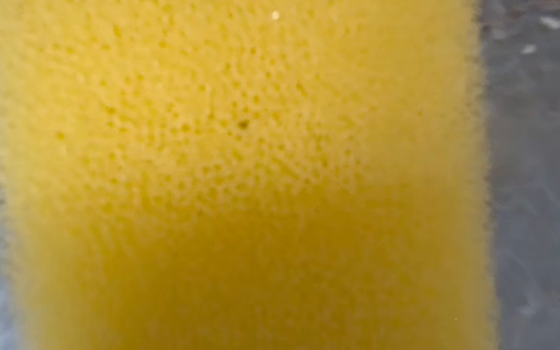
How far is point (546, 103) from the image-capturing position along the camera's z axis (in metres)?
0.110

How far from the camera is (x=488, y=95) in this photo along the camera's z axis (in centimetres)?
11.0

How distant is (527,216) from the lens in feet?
0.366

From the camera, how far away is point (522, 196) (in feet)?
0.365
